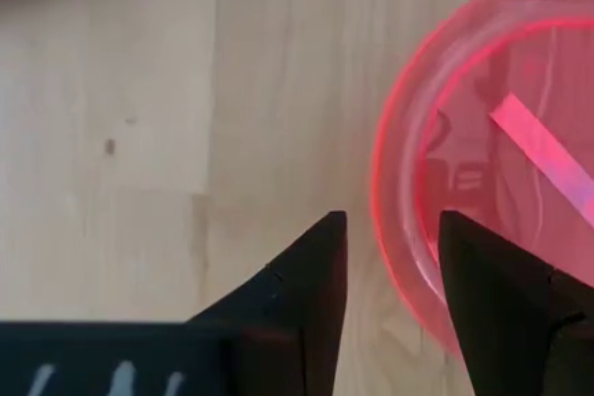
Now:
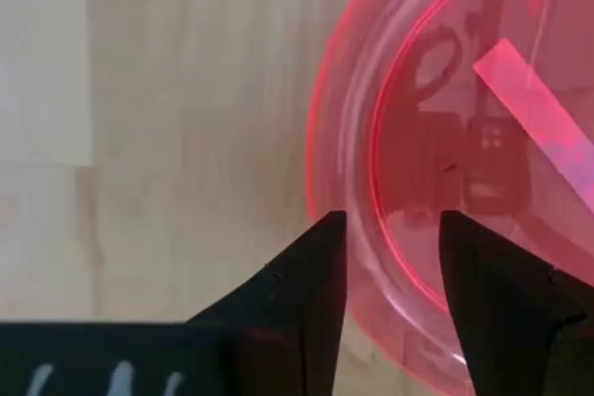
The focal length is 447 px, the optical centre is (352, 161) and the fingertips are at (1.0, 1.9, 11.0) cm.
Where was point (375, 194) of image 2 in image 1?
[420, 210]
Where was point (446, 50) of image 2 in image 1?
[467, 104]
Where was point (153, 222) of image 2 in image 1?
[249, 237]
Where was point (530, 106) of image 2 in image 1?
[534, 142]
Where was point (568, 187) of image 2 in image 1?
[569, 204]
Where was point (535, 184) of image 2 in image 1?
[542, 203]
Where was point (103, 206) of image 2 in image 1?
[212, 225]
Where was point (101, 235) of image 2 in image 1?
[209, 248]
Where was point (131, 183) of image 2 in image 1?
[234, 207]
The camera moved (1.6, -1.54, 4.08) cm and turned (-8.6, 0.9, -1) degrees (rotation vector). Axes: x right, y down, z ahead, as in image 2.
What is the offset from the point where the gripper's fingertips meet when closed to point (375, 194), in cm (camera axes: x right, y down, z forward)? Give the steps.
Same point in image 1: (420, 210)
Lens distortion: small
Corrected for the turn = (420, 210) rotated by (8.6, -0.9, 1) degrees = (412, 144)
Disparity in y = 144 − 194 = -50 px
Pixels from centre = 144 − 161 = -17 px
Depth = (focal length × move down − pixels from centre × move ahead) ÷ disparity = (447 × (-1.54) − (-17) × 4.08) ÷ (-50) = (-688.38 − (-69.36)) ÷ (-50) = -619.02 ÷ (-50) = 12.4 cm
Right of the camera = (x − centre x) × depth ÷ focal length = (375 − 352) × 12.4 ÷ 447 = 0.6 cm
Down from the camera = (y − centre y) × depth ÷ focal length = (194 − 161) × 12.4 ÷ 447 = 0.9 cm
From the fingertips = (right, down, depth) − fingertips = (0.6, 0.9, 12.4) − (1.0, 1.9, 11.0) = (-0.4, -1.0, 1.4) cm
Would closing now pinch that exact spot? no
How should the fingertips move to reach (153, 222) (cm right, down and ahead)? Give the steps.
Same point in image 1: (249, 237)
Lens distortion: small
Corrected for the turn = (249, 237) rotated by (8.6, -0.9, 1) degrees = (242, 168)
Disparity in x = 242 − 153 = 89 px
Pixels from centre = 242 − 352 = -110 px
Depth = (focal length × move right − pixels from centre × move ahead) ÷ disparity = (447 × 1.6 − (-110) × 4.08) ÷ 89 = (715.2 − (-448.8)) ÷ 89 = 1164 ÷ 89 = 13.1 cm
Right of the camera = (x − centre x) × depth ÷ focal length = (153 − 352) × 13.1 ÷ 447 = -5.8 cm
Down from the camera = (y − centre y) × depth ÷ focal length = (222 − 161) × 13.1 ÷ 447 = 1.8 cm
From the fingertips = (right, down, depth) − fingertips = (-5.8, 1.8, 13.1) − (1.0, 1.9, 11.0) = (-6.8, -0.1, 2.1) cm
Would closing now pinch that exact spot? no
